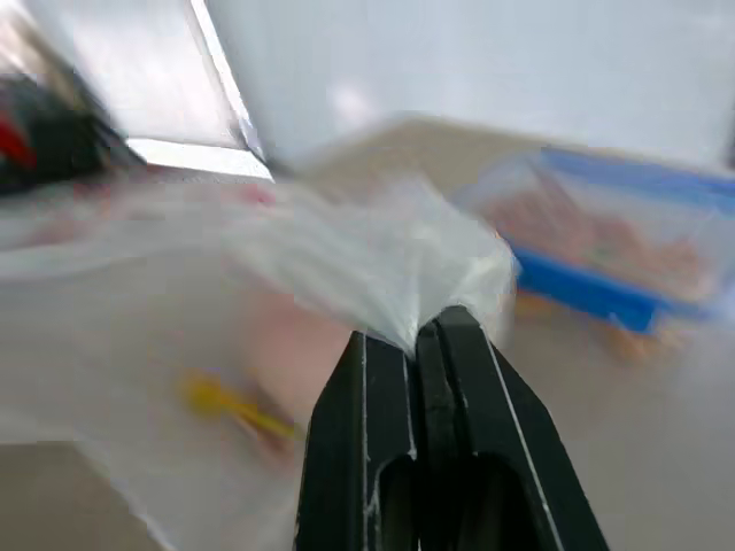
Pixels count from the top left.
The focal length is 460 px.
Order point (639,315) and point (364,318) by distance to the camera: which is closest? point (364,318)
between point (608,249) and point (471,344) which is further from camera point (608,249)
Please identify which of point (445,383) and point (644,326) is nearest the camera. point (445,383)
